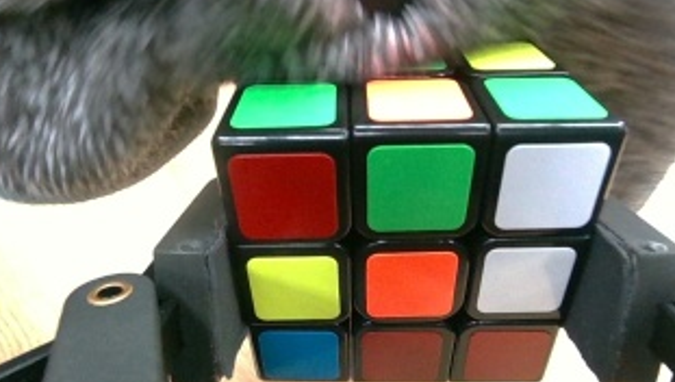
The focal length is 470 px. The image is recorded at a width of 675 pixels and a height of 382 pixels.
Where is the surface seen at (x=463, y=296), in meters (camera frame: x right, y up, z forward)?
(0.022, -0.018, 0.083)

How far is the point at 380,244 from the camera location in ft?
0.254

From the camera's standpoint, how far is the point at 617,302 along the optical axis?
0.071 meters

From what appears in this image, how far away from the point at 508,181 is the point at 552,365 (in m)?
0.171

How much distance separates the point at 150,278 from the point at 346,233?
1.19 inches

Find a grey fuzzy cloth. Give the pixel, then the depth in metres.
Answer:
[168,51], 0.089 metres

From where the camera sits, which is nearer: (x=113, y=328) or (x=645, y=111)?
(x=113, y=328)

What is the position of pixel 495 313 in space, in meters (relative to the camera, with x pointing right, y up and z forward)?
(0.029, -0.022, 0.086)

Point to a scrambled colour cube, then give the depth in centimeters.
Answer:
(419,226), 7.5 centimeters

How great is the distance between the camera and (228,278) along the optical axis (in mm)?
79

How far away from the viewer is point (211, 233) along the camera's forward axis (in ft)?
0.249

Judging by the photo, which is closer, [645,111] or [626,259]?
[626,259]

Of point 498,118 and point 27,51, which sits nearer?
point 498,118

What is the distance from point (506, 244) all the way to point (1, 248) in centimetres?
21.3

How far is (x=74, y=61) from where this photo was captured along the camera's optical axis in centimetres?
9.2

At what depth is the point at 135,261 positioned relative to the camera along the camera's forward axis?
21.0cm

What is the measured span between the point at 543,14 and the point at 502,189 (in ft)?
0.125

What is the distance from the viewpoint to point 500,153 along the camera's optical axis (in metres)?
0.067

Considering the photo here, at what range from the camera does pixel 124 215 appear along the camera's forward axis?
0.227 m
